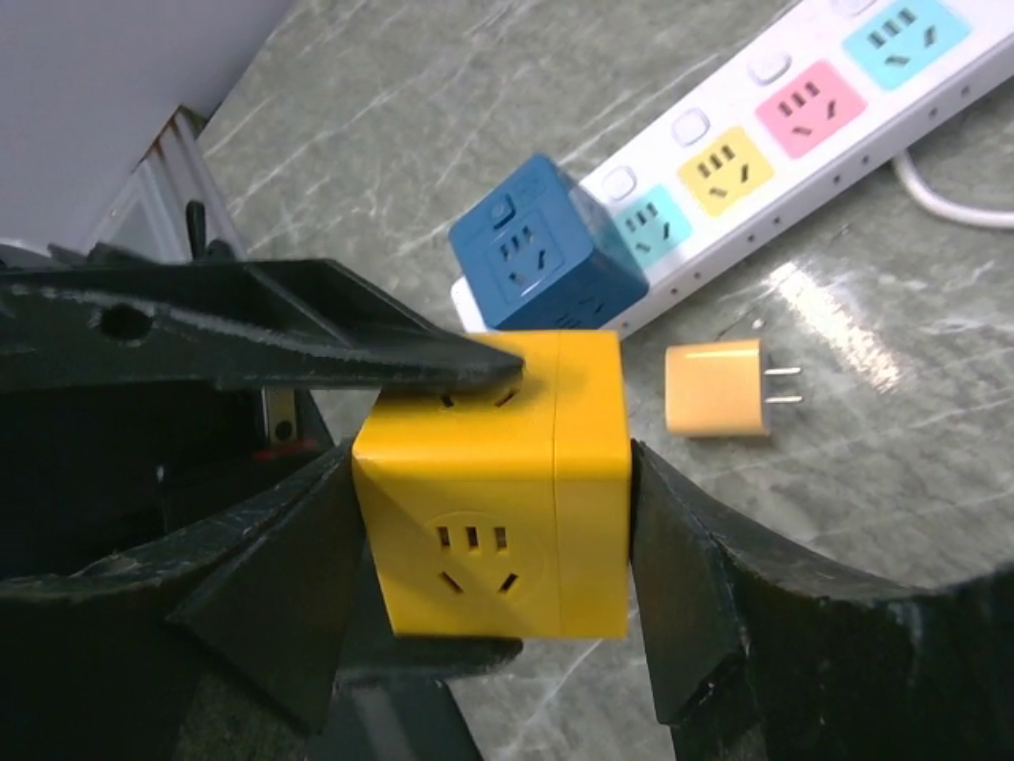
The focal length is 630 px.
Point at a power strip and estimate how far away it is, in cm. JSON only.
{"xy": [824, 110], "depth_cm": 26.4}
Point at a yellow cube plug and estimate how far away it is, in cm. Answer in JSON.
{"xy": [493, 508], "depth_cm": 12.8}
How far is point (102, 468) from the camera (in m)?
0.148
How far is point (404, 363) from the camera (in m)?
0.132
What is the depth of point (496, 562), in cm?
13.7
